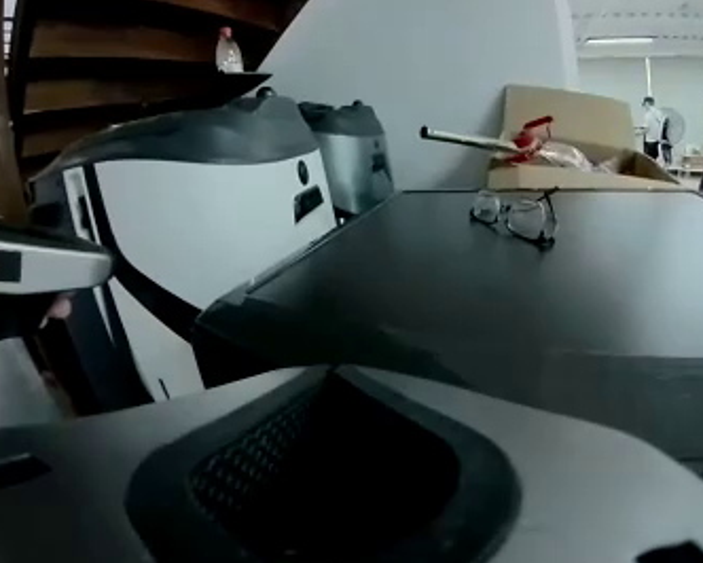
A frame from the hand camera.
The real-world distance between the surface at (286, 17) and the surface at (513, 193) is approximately 156 cm.
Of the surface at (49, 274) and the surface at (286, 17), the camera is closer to the surface at (49, 274).
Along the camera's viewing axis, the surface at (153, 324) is 54 cm out.
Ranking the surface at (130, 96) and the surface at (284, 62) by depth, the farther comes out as the surface at (284, 62).
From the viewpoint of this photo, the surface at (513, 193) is 52 cm away.
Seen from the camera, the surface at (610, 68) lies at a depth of 421 cm.
